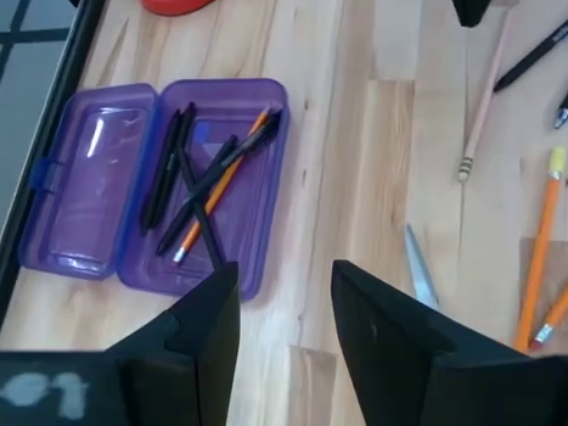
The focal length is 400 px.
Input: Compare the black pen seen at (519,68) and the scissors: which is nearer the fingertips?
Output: The scissors.
